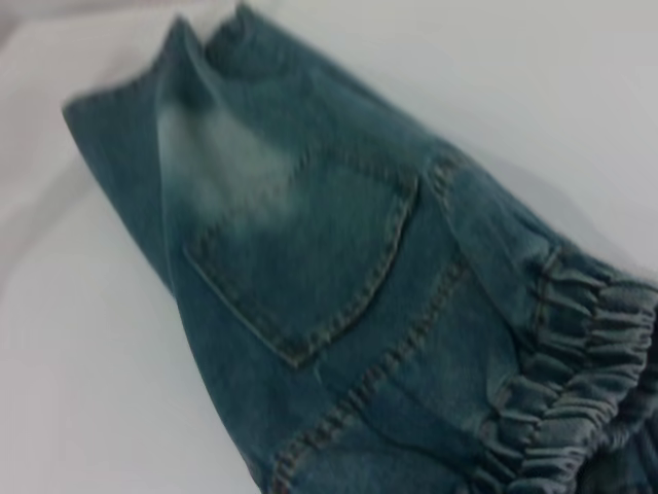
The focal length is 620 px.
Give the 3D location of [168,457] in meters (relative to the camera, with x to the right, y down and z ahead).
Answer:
(-0.092, 0.115, 0.345)

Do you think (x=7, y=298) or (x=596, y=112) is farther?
(x=7, y=298)

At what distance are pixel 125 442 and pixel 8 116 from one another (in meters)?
0.483

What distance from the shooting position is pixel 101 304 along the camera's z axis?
44.1cm

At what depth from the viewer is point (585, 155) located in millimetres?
322

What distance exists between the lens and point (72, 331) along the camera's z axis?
441 mm

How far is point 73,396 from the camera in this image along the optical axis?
0.405 metres

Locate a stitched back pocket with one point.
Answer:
(309, 258)

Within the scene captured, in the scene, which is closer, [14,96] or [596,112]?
[596,112]

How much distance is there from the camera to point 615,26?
0.352m

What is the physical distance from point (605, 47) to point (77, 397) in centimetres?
38.1

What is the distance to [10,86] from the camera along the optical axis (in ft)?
2.413

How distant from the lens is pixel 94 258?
47.3 cm

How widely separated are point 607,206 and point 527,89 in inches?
3.70

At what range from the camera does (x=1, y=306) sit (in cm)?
50.6

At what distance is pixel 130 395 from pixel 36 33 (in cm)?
58.3

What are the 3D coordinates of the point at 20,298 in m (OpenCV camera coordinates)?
(-0.249, 0.040, 0.496)
